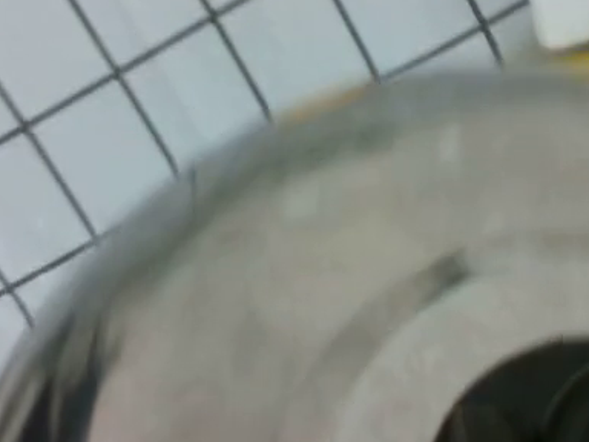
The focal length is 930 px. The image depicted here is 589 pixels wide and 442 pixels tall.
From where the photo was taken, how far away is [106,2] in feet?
1.093

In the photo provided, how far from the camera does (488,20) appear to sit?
1.067 feet

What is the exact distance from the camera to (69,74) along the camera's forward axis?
0.342 metres

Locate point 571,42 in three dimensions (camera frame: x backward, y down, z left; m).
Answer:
(-0.299, -0.057, -0.088)

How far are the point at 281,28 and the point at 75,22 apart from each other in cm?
7.4

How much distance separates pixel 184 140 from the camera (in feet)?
1.139

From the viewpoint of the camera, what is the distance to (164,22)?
1.100 feet

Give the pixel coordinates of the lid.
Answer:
(264,347)

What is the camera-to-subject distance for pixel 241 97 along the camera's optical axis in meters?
0.342

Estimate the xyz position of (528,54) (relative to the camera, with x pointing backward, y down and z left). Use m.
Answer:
(-0.326, -0.058, -0.082)

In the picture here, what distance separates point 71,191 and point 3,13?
69 millimetres

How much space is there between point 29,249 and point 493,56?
0.188 meters

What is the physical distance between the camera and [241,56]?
1.104 feet

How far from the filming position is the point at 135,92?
34.3 centimetres

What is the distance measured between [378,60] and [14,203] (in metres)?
0.148
